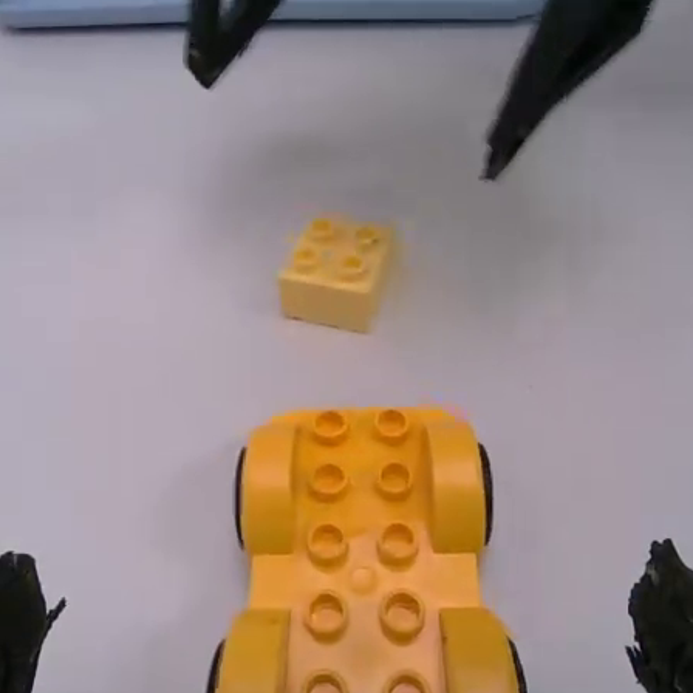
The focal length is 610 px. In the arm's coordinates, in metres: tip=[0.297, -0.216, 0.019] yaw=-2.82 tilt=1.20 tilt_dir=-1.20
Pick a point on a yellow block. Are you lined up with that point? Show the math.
Yellow block: at (330, 282)
Spot straight below the gripper: (355, 661)
Offset right in the picture ≈ -0.005 m
Offset up in the picture ≈ 0.117 m
Picture right, in the arm's axes = (cos(yaw), sin(yaw)) = (cos(-2.82), sin(-2.82)) = (-0.949, -0.316)
Picture up, in the arm's axes = (-sin(yaw), cos(yaw)) = (0.316, -0.949)
Move = offset right * picture right + offset up * picture up = -0.005 * (-0.949, -0.316) + 0.117 * (0.316, -0.949) = (0.042, -0.109) m
New position = tip + move = (0.297, -0.216) + (0.042, -0.109) = (0.339, -0.325) m
Distance to move = sqrt(0.042^2 + (-0.109)^2) = 0.117 m
Lined up (within 0.02 m)? 0.117 >= 0.02, so no
